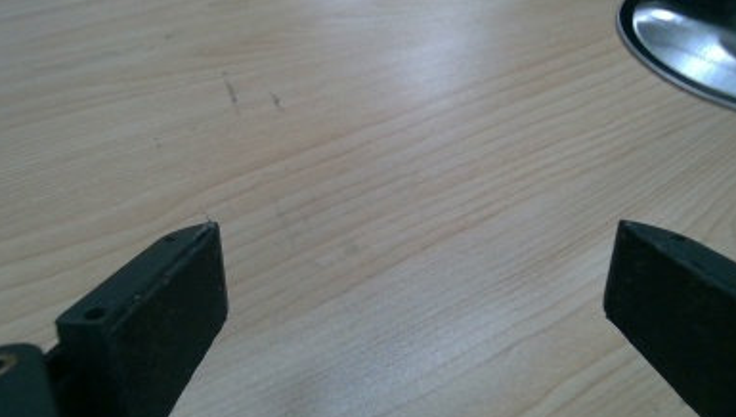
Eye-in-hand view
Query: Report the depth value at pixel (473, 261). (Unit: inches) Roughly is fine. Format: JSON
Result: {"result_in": 7}
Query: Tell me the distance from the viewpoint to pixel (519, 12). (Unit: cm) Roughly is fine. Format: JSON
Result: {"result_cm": 28}
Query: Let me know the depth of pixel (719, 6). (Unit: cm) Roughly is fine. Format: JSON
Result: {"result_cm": 26}
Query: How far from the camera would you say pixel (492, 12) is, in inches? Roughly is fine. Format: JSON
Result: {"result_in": 11}
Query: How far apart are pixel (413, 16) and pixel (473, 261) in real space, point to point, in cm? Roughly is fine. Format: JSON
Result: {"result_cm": 18}
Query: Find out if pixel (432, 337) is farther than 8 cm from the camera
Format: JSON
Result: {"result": true}
